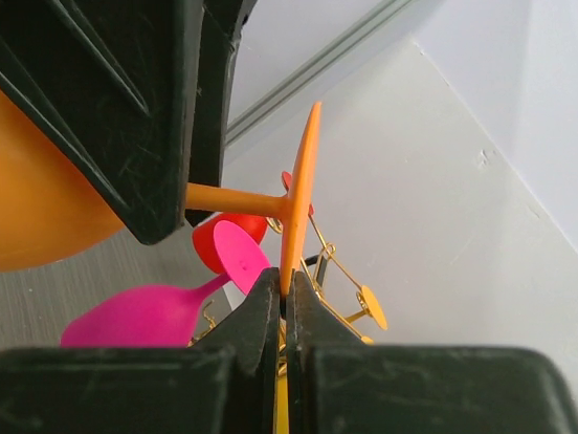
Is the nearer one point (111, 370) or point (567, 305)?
point (111, 370)

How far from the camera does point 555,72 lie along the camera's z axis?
2.298 ft

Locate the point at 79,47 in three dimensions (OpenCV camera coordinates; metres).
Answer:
(-0.054, -0.043, 0.105)

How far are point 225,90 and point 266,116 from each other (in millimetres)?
792

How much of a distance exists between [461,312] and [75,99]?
695 mm

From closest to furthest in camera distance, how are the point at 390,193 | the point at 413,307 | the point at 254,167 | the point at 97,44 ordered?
the point at 97,44 < the point at 413,307 < the point at 390,193 < the point at 254,167

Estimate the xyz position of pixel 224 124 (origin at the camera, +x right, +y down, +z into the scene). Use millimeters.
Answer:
(-24, -35, 156)

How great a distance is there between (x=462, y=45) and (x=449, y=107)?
0.411ft

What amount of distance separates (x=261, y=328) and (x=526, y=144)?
749 millimetres

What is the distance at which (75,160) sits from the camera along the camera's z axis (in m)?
0.110

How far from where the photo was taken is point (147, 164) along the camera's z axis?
0.370 feet

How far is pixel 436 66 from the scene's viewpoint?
794 millimetres

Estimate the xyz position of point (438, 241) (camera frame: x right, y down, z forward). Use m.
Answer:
(0.263, 0.043, 0.723)

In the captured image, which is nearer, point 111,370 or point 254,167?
point 111,370

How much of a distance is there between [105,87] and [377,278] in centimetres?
69.5

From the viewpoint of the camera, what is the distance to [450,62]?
0.783 meters

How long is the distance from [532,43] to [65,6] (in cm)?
83.2

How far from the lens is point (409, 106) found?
796mm

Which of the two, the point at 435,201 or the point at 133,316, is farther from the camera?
the point at 435,201

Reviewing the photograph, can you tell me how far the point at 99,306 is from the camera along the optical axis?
0.336m

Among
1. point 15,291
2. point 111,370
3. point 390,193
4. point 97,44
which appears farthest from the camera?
point 390,193

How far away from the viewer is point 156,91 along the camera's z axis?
10.6 cm

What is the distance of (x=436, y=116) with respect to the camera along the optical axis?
0.771 meters
